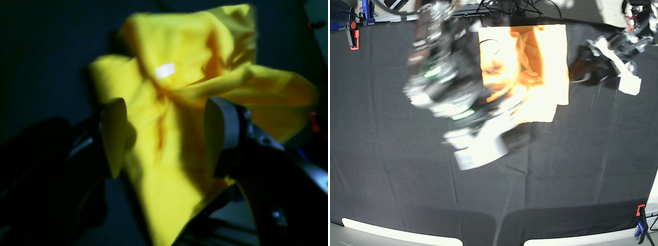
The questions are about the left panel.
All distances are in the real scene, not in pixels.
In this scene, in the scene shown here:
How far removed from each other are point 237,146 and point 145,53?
158mm

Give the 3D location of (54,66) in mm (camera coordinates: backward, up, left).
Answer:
(-185, 55, 107)

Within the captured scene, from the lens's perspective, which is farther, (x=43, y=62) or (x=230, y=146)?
(x=43, y=62)

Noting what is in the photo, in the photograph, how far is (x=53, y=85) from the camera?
0.18 meters

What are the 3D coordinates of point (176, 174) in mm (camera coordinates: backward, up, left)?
(-202, -57, -14)

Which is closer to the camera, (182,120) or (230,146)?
(230,146)

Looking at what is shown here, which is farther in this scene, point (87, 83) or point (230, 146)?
point (87, 83)

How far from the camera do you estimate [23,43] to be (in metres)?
0.18

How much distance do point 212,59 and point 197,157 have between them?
122mm

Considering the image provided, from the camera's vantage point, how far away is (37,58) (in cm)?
18.0

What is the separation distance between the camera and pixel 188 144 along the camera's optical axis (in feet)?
0.69

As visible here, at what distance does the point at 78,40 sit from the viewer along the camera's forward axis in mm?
200

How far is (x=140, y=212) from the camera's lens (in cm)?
19.4

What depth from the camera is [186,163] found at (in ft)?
0.68

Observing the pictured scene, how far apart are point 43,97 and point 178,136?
137mm

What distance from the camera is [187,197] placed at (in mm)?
203

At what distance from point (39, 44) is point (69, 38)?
0.092ft

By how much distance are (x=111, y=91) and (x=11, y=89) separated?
0.08 metres

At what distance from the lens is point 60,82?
0.605 feet

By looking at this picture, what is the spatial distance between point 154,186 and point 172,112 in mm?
81

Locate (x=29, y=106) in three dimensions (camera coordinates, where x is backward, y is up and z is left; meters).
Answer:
(-0.170, 0.014, 0.120)
